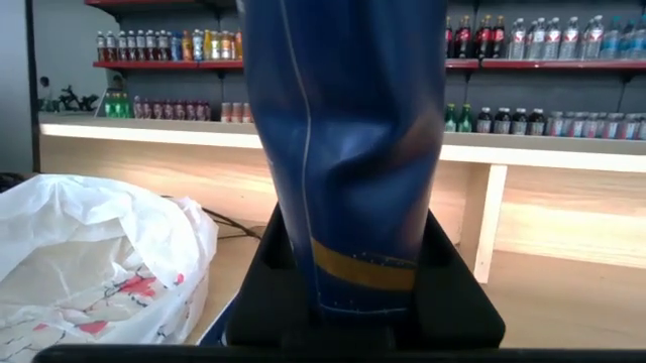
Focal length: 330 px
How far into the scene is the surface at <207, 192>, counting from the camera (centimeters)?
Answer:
~61.4 centimeters
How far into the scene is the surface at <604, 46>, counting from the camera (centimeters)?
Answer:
~129.6 centimeters
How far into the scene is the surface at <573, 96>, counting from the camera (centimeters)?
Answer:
~145.1 centimeters
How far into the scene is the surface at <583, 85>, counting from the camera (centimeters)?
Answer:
~143.0 centimeters
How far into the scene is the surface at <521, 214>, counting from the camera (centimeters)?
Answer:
~46.8 centimeters
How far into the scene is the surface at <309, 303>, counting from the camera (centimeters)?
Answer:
~7.0 centimeters
